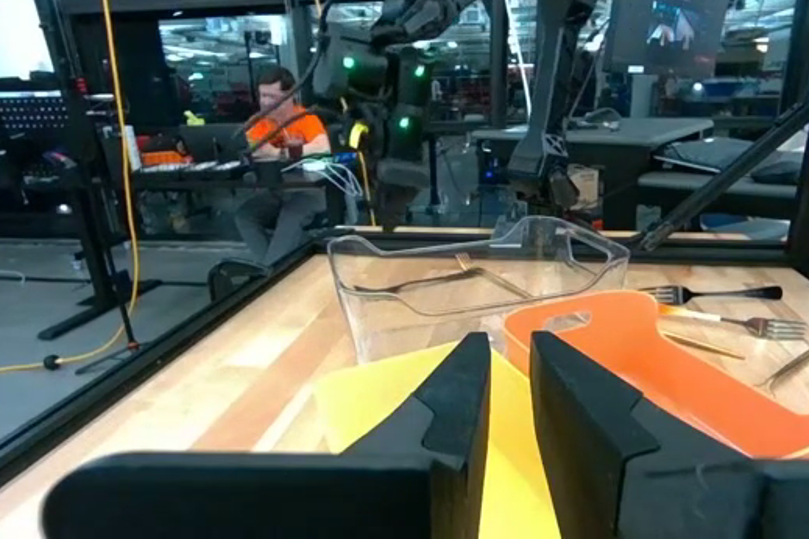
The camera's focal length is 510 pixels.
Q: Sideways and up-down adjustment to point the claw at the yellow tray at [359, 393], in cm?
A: left: 8.2, down: 15.2
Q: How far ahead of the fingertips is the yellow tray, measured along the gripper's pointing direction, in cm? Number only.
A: 20.7
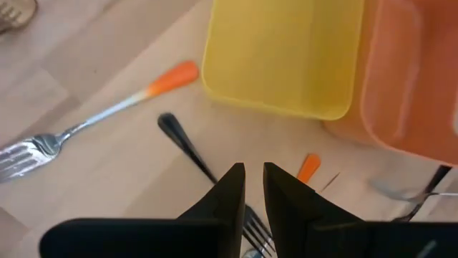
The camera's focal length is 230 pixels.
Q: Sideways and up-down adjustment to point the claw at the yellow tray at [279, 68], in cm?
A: right: 4.1, up: 3.4
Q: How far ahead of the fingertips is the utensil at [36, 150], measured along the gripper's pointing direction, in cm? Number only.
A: 8.6
